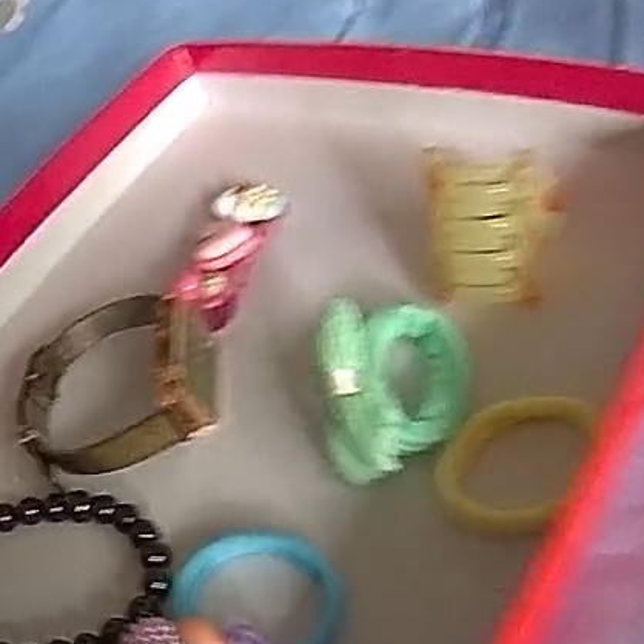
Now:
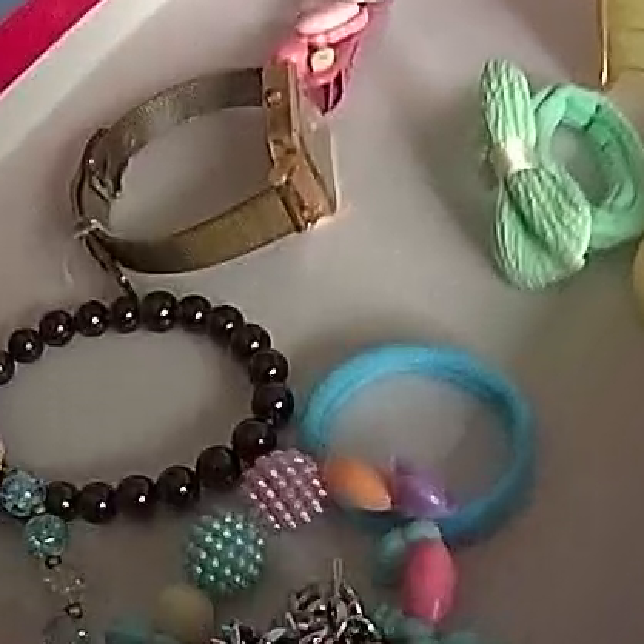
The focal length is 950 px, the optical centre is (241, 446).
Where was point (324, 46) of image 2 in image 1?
[217, 271]
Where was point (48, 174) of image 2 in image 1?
[1, 383]
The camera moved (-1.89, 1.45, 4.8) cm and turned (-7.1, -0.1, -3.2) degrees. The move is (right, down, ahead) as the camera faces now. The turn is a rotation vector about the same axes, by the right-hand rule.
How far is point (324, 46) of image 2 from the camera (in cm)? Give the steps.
Same point in image 1: (217, 271)
Lens distortion: too large to triangulate
Depth ≈ 21.1 cm
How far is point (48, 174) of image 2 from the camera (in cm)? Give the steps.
Same point in image 1: (1, 383)
Lens distortion: too large to triangulate
Depth ≈ 23.3 cm
